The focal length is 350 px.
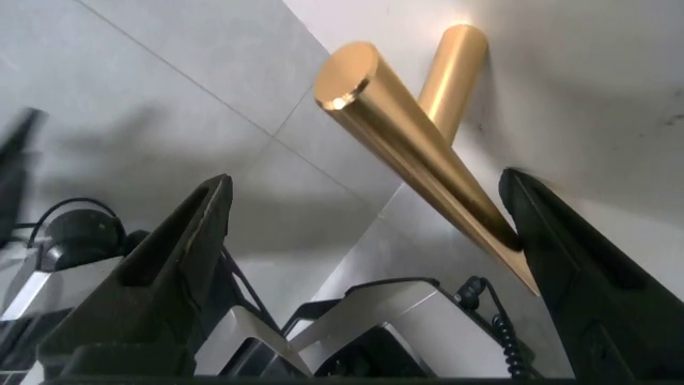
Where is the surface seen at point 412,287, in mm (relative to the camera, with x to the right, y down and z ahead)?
(145, 199, 729)

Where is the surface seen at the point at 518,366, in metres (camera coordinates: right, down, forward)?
(0.312, 0.308, 0.614)

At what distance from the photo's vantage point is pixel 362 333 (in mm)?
719

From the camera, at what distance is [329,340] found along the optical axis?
2.382 feet

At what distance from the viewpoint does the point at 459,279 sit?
2.497 feet

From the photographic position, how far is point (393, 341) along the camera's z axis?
709 mm

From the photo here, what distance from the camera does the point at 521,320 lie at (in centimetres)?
65.0

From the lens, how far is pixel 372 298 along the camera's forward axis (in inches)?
29.46

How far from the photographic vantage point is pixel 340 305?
29.59 inches

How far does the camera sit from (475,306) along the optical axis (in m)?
0.709

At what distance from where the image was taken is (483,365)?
25.61 inches
